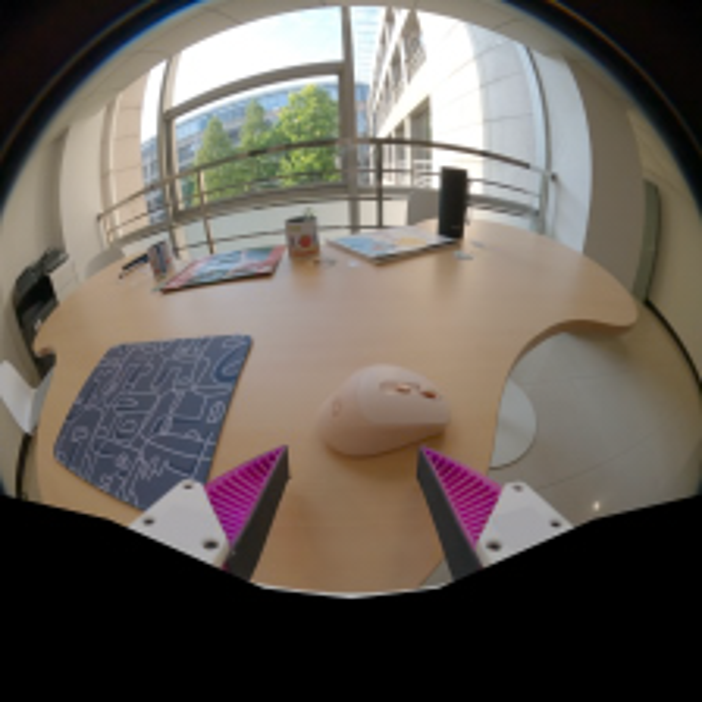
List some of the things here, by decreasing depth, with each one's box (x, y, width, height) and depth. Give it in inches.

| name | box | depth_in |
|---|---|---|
| black rectangular speaker | [439, 166, 28, 72] | 23.9 |
| mug | [147, 241, 25, 38] | 23.7 |
| colorful magazine | [329, 226, 129, 37] | 23.3 |
| colorful magazine | [160, 244, 125, 47] | 22.5 |
| mug | [285, 216, 35, 41] | 21.3 |
| dark blue mouse pad | [53, 335, 198, 176] | 9.1 |
| beige computer mouse | [317, 364, 134, 90] | 7.7 |

